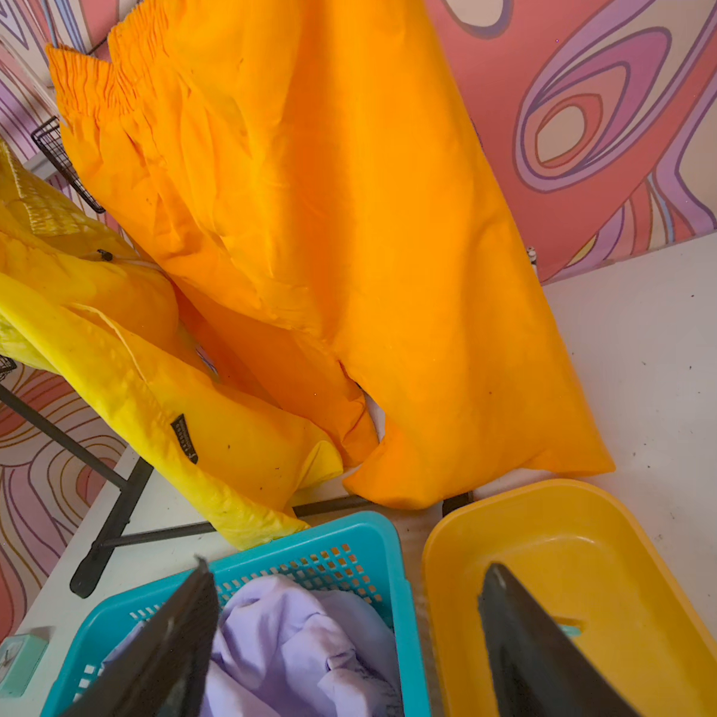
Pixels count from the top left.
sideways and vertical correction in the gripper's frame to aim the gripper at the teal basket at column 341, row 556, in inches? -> Left 0.5 inches, then down 8.9 inches.
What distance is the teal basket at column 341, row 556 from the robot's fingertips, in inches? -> 11.6 inches.
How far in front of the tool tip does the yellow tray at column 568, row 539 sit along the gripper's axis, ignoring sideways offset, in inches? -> 7.5 inches.
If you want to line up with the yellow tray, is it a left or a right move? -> Right.
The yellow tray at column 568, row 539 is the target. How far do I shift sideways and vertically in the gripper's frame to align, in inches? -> Right 7.5 inches, then down 8.1 inches.
